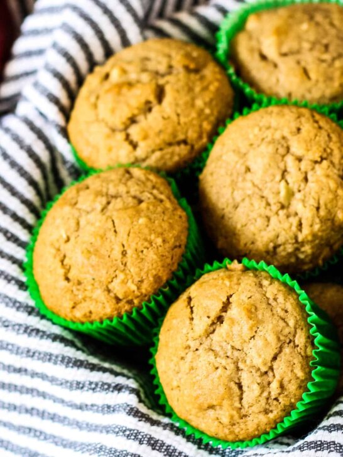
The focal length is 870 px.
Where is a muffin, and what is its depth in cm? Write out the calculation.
Position in the image: (234, 353)
Endpoints: (220, 439), (249, 270)
Span in pixels = sqrt((249 - 220)^2 + (439 - 270)^2) = 171 px
Real span ≈ 6.6 cm
Depth = focal length * real span / span in pixels = 870 * 6.6 / 171 = 33.6 cm
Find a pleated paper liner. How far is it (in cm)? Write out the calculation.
Position in the image: (318, 363)
Endpoints: (184, 429), (331, 326)
Span in pixels = sqrt((331 - 184)^2 + (429 - 326)^2) = 179 px
Real span ≈ 7.1 cm
Depth = focal length * real span / span in pixels = 870 * 7.1 / 179 = 34.5 cm
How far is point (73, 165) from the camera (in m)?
0.435
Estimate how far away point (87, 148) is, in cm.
41.2
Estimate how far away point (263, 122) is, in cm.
38.2
